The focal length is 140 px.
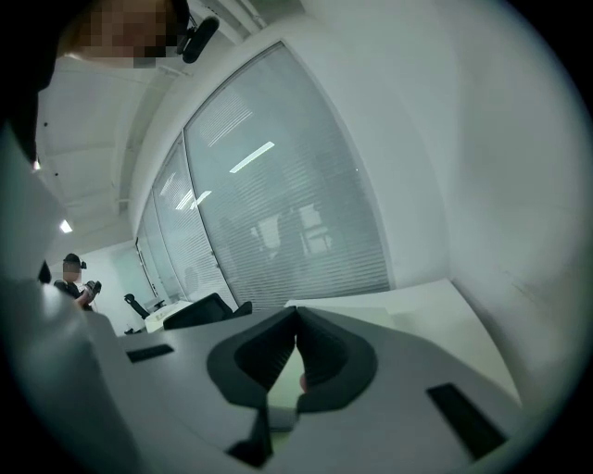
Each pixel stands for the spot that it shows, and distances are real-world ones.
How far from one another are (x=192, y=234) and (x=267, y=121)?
1041mm

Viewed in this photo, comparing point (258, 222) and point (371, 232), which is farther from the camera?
point (258, 222)

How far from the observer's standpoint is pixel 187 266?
3.918 feet

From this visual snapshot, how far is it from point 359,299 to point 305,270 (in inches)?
11.63

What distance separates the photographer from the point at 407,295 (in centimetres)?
44.2

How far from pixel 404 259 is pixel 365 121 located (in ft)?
1.955

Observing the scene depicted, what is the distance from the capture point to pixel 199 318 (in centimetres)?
49.8

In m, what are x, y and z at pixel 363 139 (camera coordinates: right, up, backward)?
(0.269, 0.398, -0.467)

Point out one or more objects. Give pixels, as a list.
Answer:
- thin green strip [281,393]

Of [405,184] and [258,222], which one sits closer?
[405,184]

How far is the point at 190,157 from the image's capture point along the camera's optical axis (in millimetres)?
881

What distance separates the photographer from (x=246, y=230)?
796 mm

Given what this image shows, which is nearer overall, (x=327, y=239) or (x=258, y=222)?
(x=327, y=239)

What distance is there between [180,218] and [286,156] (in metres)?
1.160

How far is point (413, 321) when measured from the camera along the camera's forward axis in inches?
12.95

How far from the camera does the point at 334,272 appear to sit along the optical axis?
2.143 feet

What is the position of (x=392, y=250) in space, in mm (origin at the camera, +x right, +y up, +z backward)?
(394, -55, -512)

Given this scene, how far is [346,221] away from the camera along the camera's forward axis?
58.4 centimetres
